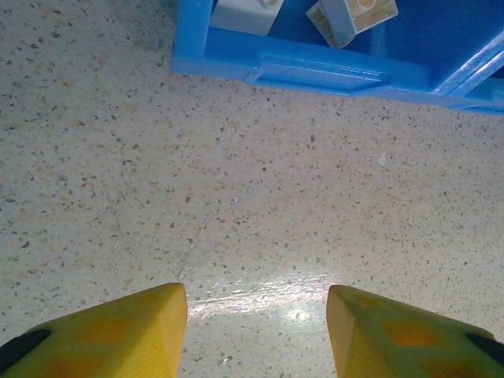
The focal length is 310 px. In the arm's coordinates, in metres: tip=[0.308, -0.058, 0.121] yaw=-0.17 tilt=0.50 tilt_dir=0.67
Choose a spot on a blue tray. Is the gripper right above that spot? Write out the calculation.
Blue tray: at (436, 54)
Going straight down, the gripper lands at: (198, 224)
Offset right in the image ≈ 0.122 m
Offset up in the image ≈ 0.099 m
Image right, in the arm's axes = (cos(yaw), sin(yaw)) = (cos(-0.17), sin(-0.17)) = (0.986, -0.169)
Image up, in the arm's axes = (-sin(yaw), cos(yaw)) = (0.169, 0.986)
Move = offset right · image right + offset up · image up = 0.122 · (0.986, -0.169) + 0.099 · (0.169, 0.986) = (0.137, 0.077) m
Goal = tip + move = (0.308, -0.058) + (0.137, 0.077) = (0.445, 0.019) m
Distance to move = √(0.137² + 0.077²) = 0.157 m
Lined up (within 0.02 m)? 0.157 ≥ 0.02, so no
